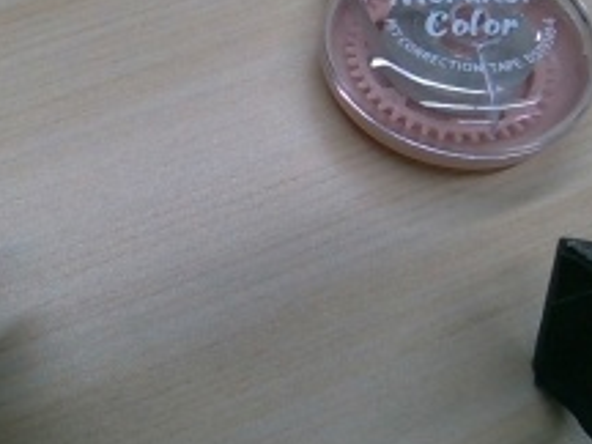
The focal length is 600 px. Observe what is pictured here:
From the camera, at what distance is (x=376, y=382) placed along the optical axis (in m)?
0.101

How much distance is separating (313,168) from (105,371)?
5.4cm

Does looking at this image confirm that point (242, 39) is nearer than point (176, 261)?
No

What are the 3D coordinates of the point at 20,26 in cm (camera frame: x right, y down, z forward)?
(-6.1, -4.4, 12.6)

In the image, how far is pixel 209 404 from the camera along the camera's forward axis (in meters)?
0.095

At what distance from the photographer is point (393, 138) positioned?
0.117 meters

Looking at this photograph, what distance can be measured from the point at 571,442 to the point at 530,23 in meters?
0.075

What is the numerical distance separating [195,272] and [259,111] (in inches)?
1.49

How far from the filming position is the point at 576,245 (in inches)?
3.44

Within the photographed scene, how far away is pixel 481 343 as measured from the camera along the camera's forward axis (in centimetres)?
10.6

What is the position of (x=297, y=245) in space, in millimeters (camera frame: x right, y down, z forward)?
(0, 4, 110)

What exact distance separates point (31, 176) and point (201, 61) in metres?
0.044

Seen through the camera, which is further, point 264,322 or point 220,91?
point 220,91

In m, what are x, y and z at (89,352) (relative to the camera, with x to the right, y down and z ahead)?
(-0.035, 0.022, 0.096)

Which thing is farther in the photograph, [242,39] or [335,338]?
[242,39]

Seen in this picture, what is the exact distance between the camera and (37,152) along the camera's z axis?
112mm

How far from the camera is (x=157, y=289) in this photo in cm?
10.2

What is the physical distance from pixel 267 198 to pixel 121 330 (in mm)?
36

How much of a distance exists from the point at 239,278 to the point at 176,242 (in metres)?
0.013

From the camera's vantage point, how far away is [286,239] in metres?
0.110

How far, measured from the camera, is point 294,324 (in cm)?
10.3
